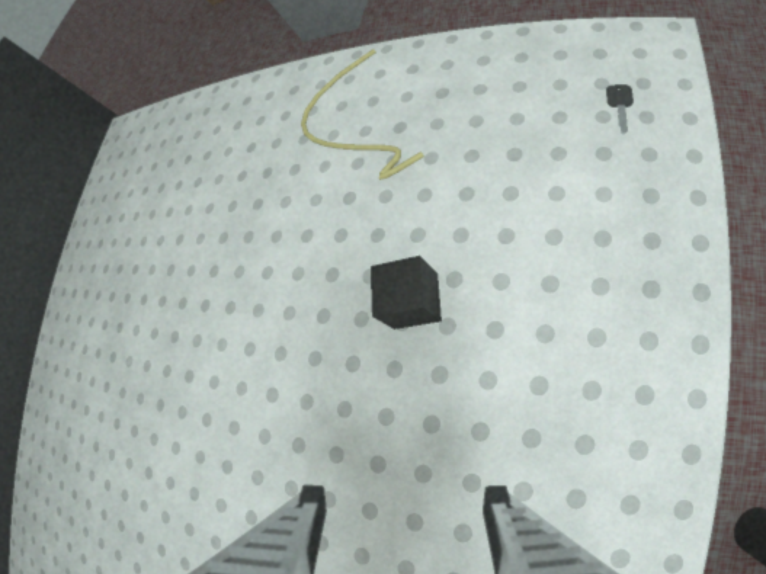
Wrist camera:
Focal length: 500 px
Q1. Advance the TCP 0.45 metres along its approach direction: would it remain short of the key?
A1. No.

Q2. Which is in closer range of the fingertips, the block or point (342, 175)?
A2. block

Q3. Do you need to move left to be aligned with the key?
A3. No.

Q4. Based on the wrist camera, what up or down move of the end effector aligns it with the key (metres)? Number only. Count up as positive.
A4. +0.151

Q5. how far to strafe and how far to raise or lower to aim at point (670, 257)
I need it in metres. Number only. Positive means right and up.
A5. [+0.201, +0.026]

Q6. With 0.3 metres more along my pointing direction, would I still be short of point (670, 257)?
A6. No.

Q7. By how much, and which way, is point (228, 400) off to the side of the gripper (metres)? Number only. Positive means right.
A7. -0.172

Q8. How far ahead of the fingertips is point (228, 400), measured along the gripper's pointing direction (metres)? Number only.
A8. 0.305

